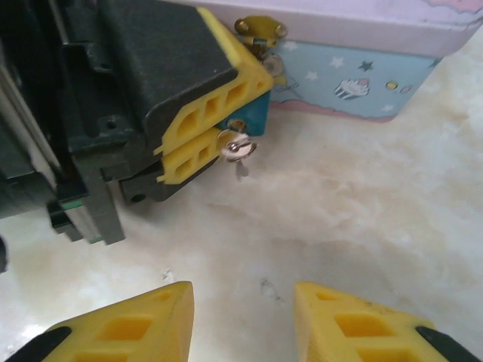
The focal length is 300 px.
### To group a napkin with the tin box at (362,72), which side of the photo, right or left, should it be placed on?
Right.

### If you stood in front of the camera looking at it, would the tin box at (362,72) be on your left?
Yes.

